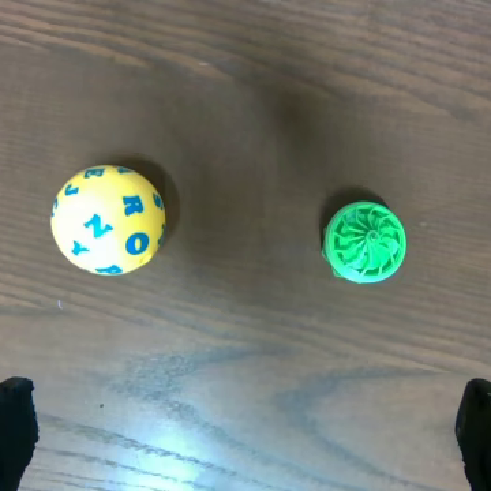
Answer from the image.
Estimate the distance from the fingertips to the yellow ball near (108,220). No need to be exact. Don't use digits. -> Seventeen centimetres
